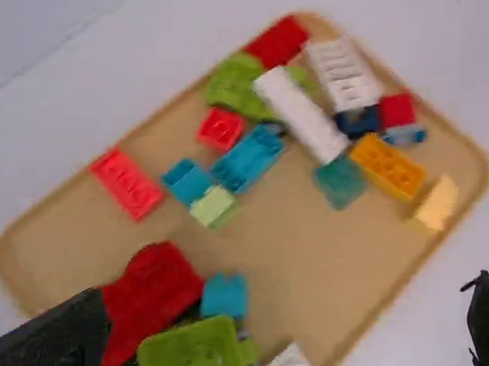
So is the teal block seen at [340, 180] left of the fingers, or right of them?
right
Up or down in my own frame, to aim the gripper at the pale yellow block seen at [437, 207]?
down
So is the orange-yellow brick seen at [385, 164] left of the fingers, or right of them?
right
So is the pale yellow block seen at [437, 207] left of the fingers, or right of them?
right
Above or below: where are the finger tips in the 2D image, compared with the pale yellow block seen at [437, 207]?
below
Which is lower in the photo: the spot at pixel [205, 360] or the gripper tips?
the spot at pixel [205, 360]
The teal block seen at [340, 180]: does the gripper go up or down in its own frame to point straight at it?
down
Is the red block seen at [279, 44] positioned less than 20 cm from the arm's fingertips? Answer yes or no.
no
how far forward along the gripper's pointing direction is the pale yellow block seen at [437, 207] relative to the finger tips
19.1 cm
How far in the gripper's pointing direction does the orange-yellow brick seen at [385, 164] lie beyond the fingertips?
22.5 cm
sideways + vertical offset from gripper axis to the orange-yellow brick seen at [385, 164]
8.6 cm right, 6.6 cm down
